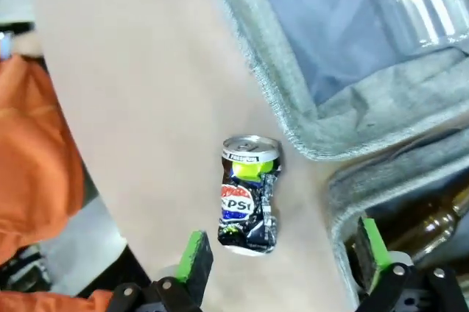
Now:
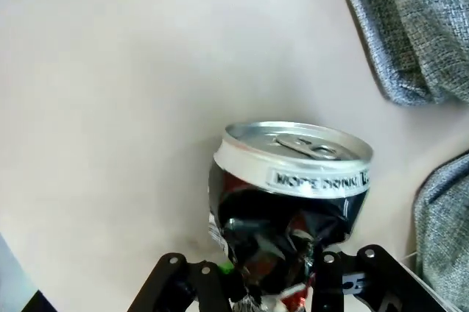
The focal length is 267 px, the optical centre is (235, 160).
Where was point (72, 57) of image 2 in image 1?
[147, 112]
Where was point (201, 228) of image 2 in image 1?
[208, 194]
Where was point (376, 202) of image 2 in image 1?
[297, 187]
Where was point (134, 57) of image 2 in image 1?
[175, 115]
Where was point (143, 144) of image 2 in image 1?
[181, 153]
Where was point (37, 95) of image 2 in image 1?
[131, 128]
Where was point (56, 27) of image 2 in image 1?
[137, 97]
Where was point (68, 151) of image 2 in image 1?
[147, 155]
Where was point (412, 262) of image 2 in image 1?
hidden
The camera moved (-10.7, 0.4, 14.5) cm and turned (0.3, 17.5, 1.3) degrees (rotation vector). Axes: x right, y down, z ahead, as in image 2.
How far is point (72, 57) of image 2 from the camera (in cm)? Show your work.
Match in image 1: (147, 112)
Lens distortion: too large to triangulate
Depth ≈ 12.2 cm
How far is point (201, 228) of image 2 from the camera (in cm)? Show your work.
Match in image 1: (208, 194)
Lens distortion: small
Without the rotation = (208, 194) rotated by (-0.3, -17.5, -1.3) degrees = (121, 200)
Parallax in x = 121 - 201 = -80 px
Pixels from centre = 121 - 235 = -114 px
Depth = (focal length · move right - pixels from centre · move ahead) / parallax = (267 · (-10.7) - (-114) · 14.5) / (-80) = (-2856.9 - (-1653)) / (-80) = -1203.9 / (-80) = 15.0 cm
